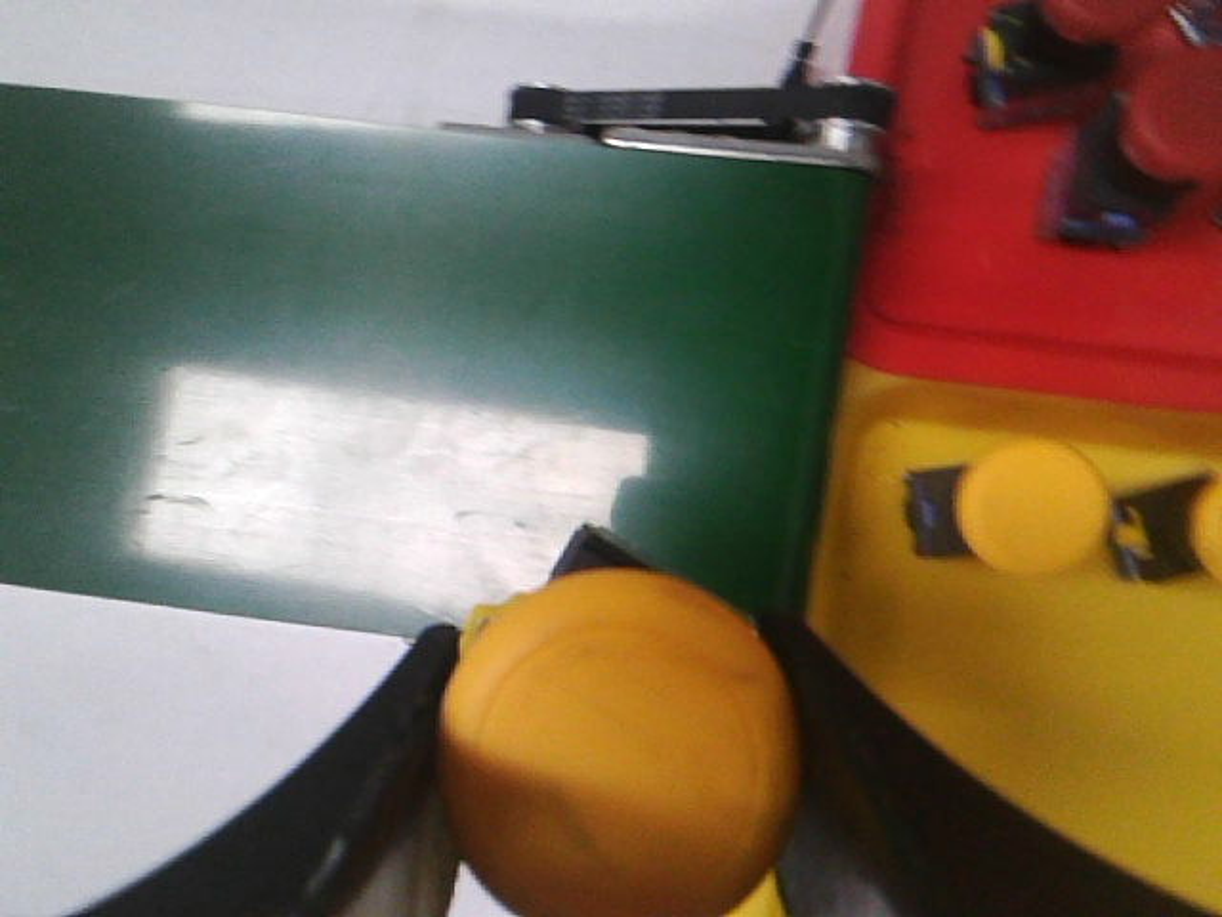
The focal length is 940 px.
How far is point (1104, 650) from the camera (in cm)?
31.6
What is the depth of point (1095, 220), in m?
0.297
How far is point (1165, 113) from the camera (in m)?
0.251
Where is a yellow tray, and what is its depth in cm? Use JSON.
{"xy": [1072, 686], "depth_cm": 31.6}
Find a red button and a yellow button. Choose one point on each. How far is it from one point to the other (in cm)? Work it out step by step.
Red button: at (1173, 119), depth ≈ 25.0 cm
Yellow button: at (1033, 505), depth ≈ 24.7 cm
Offset in the image plane ≈ 10.8 cm
Depth offset = 25.0 - 24.7 = 0.3 cm
Distance = √(offset in the image plane² + depth offset²) = √(10.8² + 0.3²) = 10.8 cm
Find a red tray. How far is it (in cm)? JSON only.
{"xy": [965, 300], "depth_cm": 32.5}
